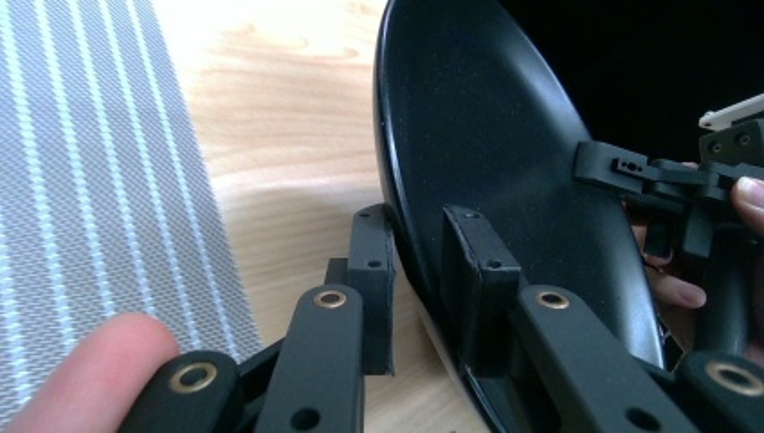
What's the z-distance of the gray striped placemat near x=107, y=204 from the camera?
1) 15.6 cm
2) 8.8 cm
1
